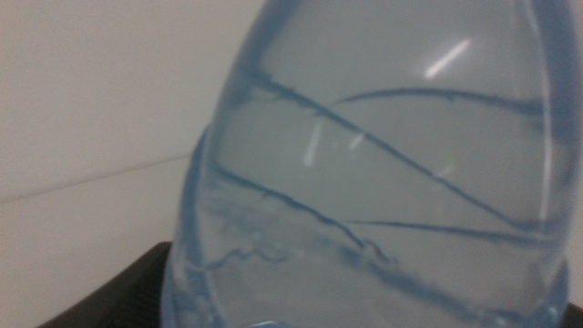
Point (x=107, y=49) is at a depth of 0.22 m.
The segment joining point (x=107, y=49) and point (x=223, y=131) has a length of 0.09 m.
Between point (x=564, y=55) and point (x=291, y=70), the lens is nearest to point (x=291, y=70).
Looking at point (x=574, y=284) and point (x=192, y=98), what sits nearer the lens is point (x=574, y=284).
Point (x=370, y=116) appears at a camera distance of 0.33 m.
Along the camera's viewing axis, point (x=223, y=131) is 0.28 m out.
